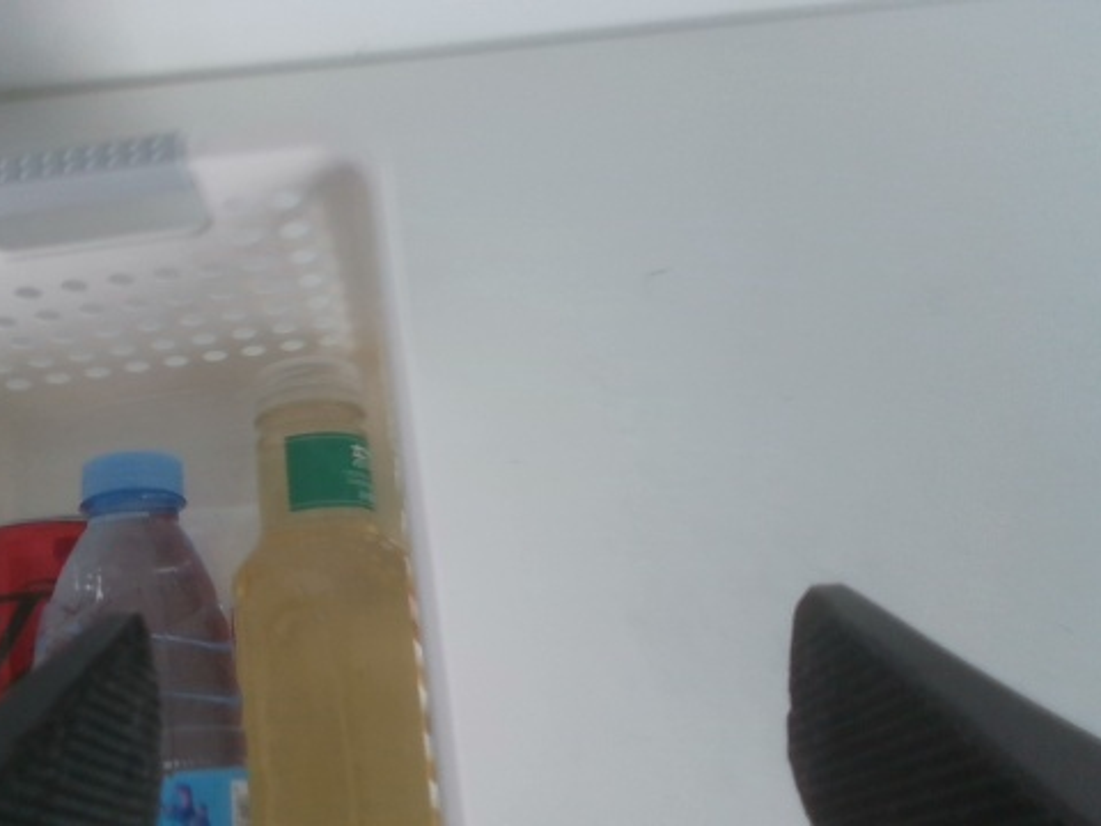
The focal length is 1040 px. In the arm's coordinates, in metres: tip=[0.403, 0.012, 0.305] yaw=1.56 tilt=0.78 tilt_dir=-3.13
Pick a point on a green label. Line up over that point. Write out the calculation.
Green label: at (331, 471)
Where the gripper would land: (503, 790)
Error right in the image ≈ -0.051 m
Error up in the image ≈ 0.097 m
Image right, in the arm's axes = (cos(yaw), sin(yaw)) = (cos(1.56), sin(1.56)) = (0.011, 1.000)
Image up, in the arm's axes = (-sin(yaw), cos(yaw)) = (-1.000, 0.011)
Move = error right × image right + error up × image up = -0.051 × (0.011, 1.000) + 0.097 × (-1.000, 0.011) = (-0.098, -0.050) m
Target = tip + move = (0.403, 0.012) + (-0.098, -0.050) = (0.305, -0.038) m
Length of the move = √((-0.098)² + (-0.050)²) = 0.110 m
Lined up before the move (within 0.02 m)? 0.110 ≥ 0.02, so no
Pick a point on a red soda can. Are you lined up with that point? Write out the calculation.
Red soda can: at (5, 620)
Where the gripper would land: (503, 790)
Error right in the image ≈ -0.159 m
Error up in the image ≈ 0.056 m
Image right, in the arm's axes = (cos(yaw), sin(yaw)) = (cos(1.56), sin(1.56)) = (0.011, 1.000)
Image up, in the arm's axes = (-sin(yaw), cos(yaw)) = (-1.000, 0.011)
Move = error right × image right + error up × image up = -0.159 × (0.011, 1.000) + 0.056 × (-1.000, 0.011) = (-0.058, -0.158) m
Target = tip + move = (0.403, 0.012) + (-0.058, -0.158) = (0.345, -0.146) m
Length of the move = √((-0.058)² + (-0.158)²) = 0.168 m
Lined up (within 0.02 m)? 0.168 ≥ 0.02, so no
